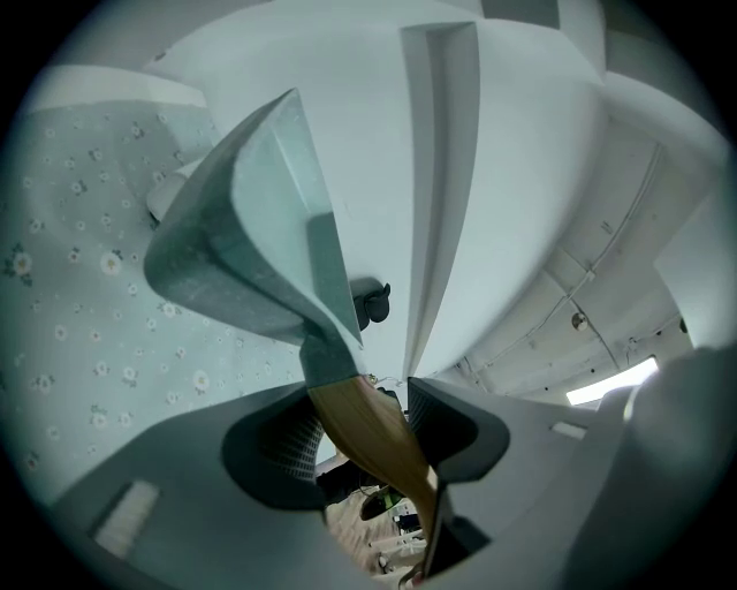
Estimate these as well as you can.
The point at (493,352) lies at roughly 281 centimetres from the camera.
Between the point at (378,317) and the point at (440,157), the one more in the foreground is the point at (440,157).
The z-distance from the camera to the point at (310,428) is 9 centimetres.
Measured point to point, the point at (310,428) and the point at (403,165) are 73 centimetres apart.
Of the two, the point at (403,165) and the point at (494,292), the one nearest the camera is the point at (403,165).
